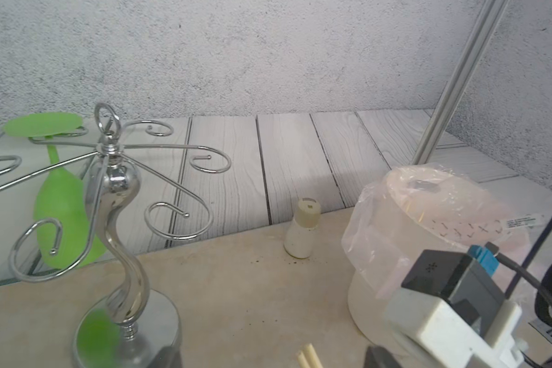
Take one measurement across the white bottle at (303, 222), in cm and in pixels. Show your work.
Actual size: about 12.0 cm
Endpoints: (294, 257), (311, 198)
Apparent size = sqrt((311 - 294)^2 + (257 - 198)^2) = 61 px
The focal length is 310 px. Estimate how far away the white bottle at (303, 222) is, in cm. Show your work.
Distance from the camera = focal length * actual size / apparent size = 310 * 12.0 / 61 = 61.0 cm
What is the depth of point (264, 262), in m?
0.618
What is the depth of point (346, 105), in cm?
65.6
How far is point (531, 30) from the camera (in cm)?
62.9
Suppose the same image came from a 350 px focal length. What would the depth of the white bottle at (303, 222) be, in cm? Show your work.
Distance from the camera = focal length * actual size / apparent size = 350 * 12.0 / 61 = 68.9 cm
